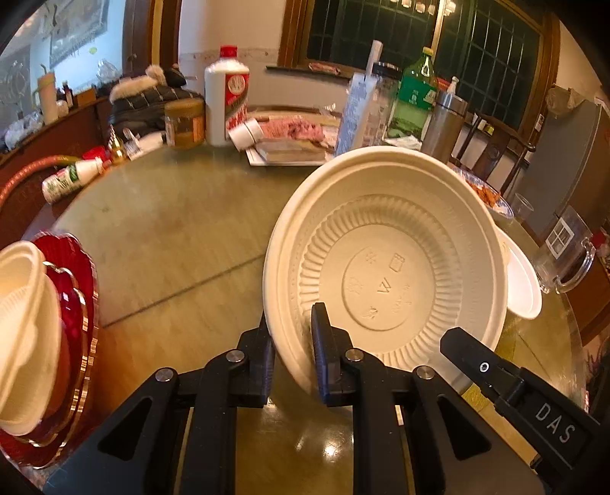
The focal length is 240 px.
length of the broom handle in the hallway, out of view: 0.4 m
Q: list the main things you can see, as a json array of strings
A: ["black gripper", "pale bowls", "red dishes", "table", "bottles", "jar", "clear mug", "window"]
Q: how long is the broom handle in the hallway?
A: 0.4 m
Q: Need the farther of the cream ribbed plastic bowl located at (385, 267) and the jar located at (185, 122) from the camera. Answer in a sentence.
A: Of the cream ribbed plastic bowl located at (385, 267) and the jar located at (185, 122), the more remote from the camera is the jar.
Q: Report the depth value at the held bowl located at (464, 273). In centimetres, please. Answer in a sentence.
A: The held bowl located at (464, 273) is at a depth of 13.0 cm.
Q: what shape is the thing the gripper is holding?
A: it's round, with a wide rim and a smaller circle at its base.
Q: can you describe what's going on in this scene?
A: a black gripper is holding up a pale bowl over a cluttered table. bottles, a jar and other odds and ends sit along the far side, with red dishes and more pale bowls on the left. behind the table there's a dark window with a wooden frame.
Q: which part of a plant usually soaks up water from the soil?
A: the roots
